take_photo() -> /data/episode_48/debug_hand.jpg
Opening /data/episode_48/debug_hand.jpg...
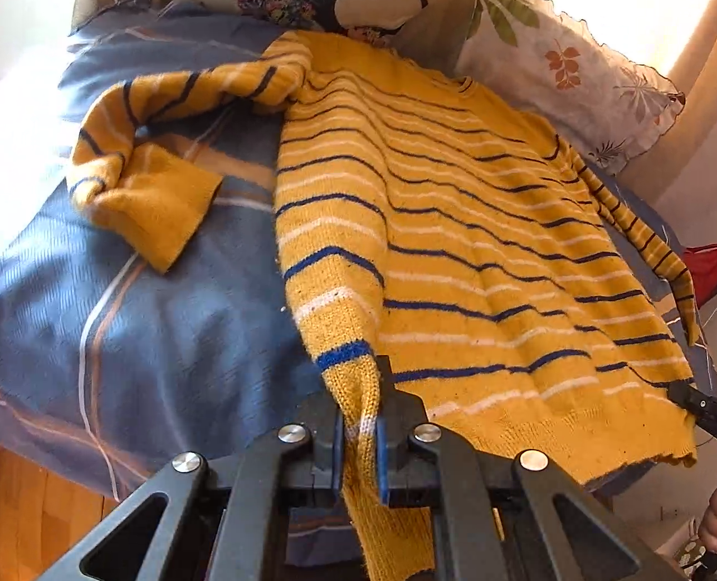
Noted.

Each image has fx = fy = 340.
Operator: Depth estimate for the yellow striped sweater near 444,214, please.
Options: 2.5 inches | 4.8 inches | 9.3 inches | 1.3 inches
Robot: 9.3 inches
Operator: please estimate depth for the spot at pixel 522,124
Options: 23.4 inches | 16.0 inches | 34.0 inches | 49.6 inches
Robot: 16.0 inches
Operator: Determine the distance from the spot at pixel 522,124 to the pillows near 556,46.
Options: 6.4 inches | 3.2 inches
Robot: 6.4 inches
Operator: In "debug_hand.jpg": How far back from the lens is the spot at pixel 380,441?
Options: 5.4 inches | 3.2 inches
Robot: 3.2 inches
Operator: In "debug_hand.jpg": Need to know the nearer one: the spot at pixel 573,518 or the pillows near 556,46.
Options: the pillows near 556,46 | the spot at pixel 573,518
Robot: the spot at pixel 573,518
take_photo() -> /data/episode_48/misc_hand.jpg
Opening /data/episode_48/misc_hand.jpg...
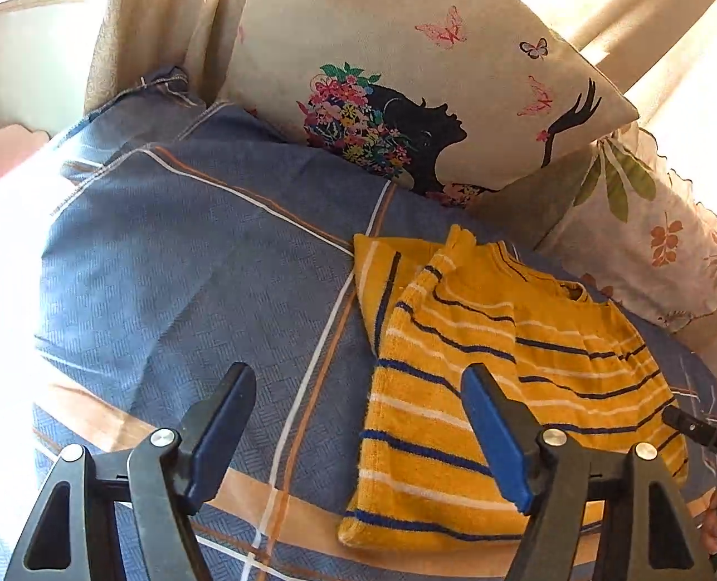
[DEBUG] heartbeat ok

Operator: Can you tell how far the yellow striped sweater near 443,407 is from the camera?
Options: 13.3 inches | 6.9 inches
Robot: 6.9 inches
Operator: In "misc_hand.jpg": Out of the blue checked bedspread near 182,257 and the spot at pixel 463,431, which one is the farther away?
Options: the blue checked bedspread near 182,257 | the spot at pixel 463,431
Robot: the blue checked bedspread near 182,257
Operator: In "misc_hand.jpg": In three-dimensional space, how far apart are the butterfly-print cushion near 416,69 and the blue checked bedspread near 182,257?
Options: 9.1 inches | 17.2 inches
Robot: 9.1 inches
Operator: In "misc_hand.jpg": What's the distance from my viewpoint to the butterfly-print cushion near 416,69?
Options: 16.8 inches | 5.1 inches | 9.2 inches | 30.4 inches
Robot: 9.2 inches
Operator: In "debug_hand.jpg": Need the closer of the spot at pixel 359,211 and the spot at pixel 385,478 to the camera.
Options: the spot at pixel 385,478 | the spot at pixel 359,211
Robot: the spot at pixel 385,478
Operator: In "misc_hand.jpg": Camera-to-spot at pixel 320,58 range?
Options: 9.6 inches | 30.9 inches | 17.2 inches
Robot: 9.6 inches
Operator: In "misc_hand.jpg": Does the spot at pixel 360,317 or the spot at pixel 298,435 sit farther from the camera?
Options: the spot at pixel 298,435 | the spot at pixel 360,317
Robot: the spot at pixel 360,317
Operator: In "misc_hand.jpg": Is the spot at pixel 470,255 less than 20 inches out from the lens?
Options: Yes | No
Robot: Yes
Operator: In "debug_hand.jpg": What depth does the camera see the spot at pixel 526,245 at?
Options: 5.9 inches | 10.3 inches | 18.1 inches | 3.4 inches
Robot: 10.3 inches
